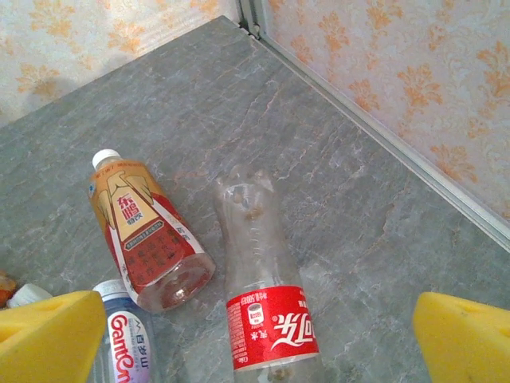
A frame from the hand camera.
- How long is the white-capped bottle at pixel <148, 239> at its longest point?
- 15.5 cm
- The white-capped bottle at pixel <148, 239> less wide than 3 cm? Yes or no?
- no
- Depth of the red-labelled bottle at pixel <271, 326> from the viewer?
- 20.5 cm
